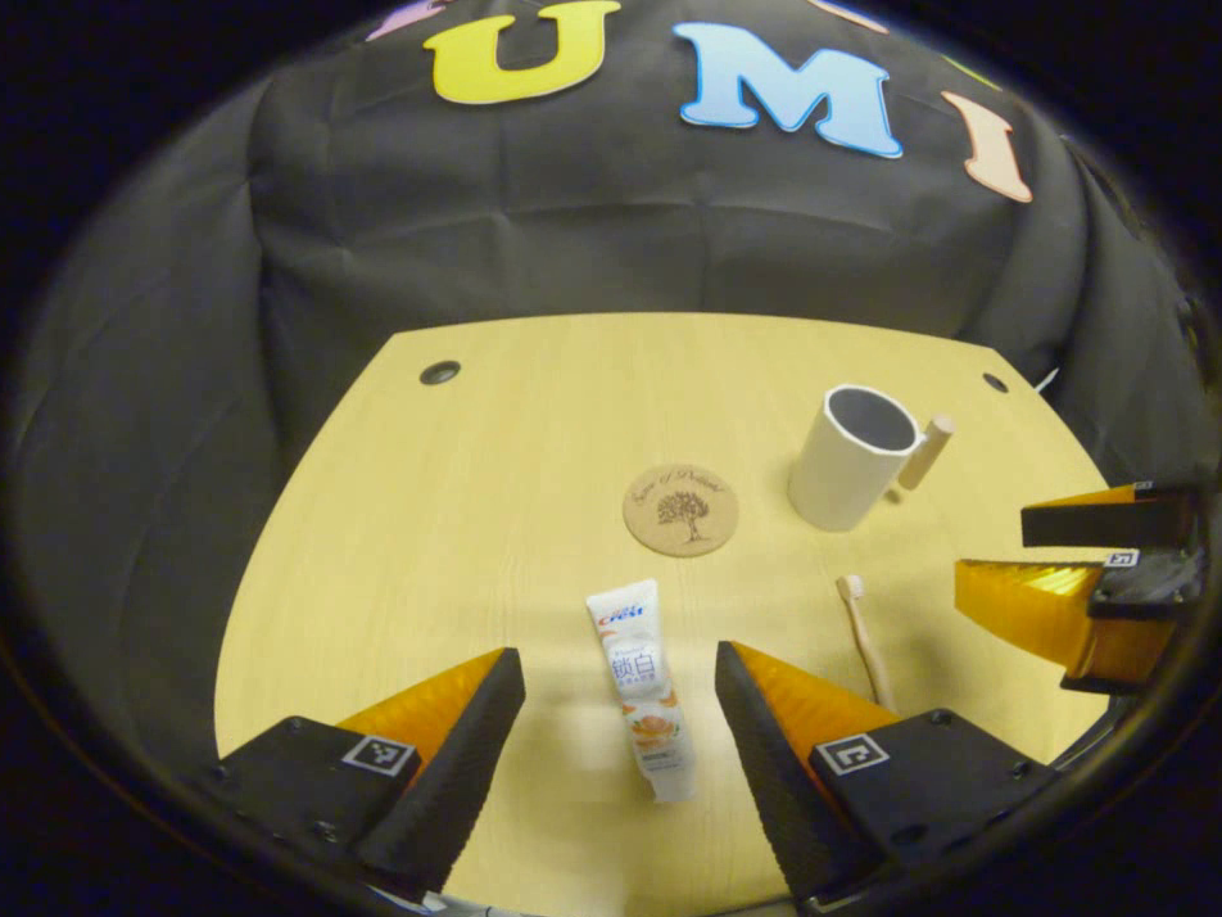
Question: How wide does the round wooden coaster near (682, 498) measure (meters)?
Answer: ~0.10 meters

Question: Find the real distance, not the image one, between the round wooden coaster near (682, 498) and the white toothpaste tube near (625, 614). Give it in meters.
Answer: ~0.14 meters

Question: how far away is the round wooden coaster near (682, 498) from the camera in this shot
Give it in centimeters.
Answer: ~35 centimeters

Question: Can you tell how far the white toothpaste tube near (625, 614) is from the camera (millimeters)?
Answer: ~249 millimeters

